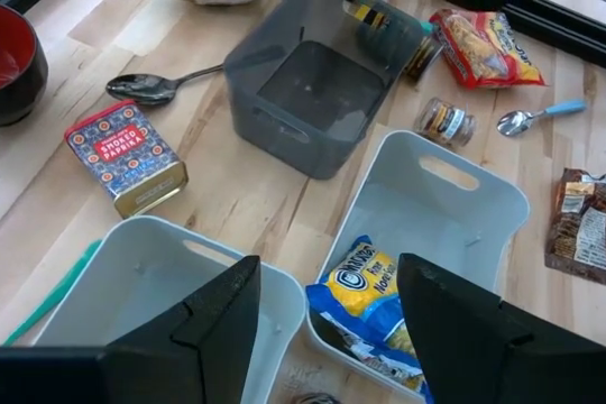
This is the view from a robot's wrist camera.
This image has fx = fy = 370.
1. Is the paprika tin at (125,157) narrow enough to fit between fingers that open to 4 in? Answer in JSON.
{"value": true}
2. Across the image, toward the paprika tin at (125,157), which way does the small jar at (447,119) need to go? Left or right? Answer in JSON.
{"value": "left"}
